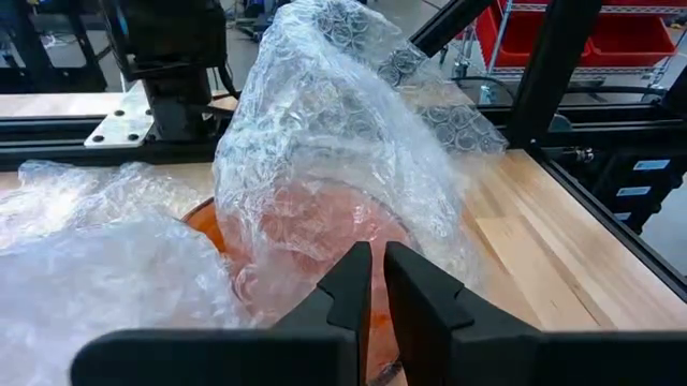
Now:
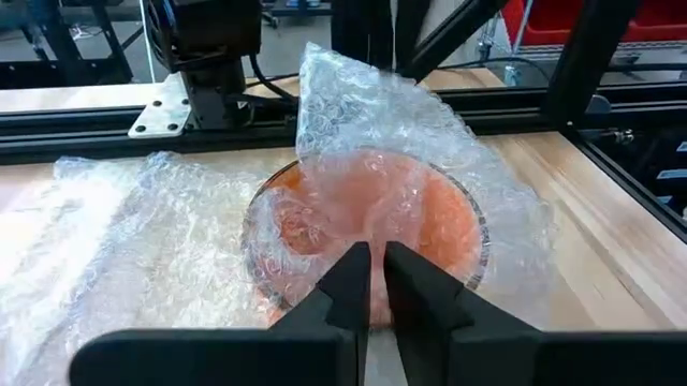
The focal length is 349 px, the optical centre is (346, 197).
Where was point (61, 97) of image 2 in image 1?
[22, 103]
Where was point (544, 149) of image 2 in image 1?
[509, 167]
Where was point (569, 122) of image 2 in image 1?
[532, 140]
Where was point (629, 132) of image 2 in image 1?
[589, 151]
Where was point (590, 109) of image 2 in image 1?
[552, 128]
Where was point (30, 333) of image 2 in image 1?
out of view
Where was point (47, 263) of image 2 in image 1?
out of view
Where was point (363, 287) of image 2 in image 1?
on the gripper
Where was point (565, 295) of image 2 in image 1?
[525, 312]
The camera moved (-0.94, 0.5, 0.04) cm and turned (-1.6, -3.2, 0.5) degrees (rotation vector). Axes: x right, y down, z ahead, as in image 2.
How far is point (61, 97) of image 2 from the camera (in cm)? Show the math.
In image 1: (22, 103)
Lens distortion: small
Corrected for the turn = (22, 103) rotated by (1.6, 3.2, -0.5) degrees = (54, 100)
Shift in x = 54 - 61 = -7 px, too small to triangulate
Depth: about 42.8 cm
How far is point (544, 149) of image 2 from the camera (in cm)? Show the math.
In image 1: (509, 167)
Lens distortion: small
Corrected for the turn = (509, 167) rotated by (1.6, 3.2, -0.5) degrees = (534, 155)
Shift in x = 534 - 544 = -10 px
Pixels from centre = 534 - 346 = 188 px
Depth = (focal length * move right - pixels from centre * move ahead) / shift = (349 * (-0.94) - 188 * 0.04) / (-10) = (-328.06 - 7.52) / (-10) = -335.58 / (-10) = 33.6 cm
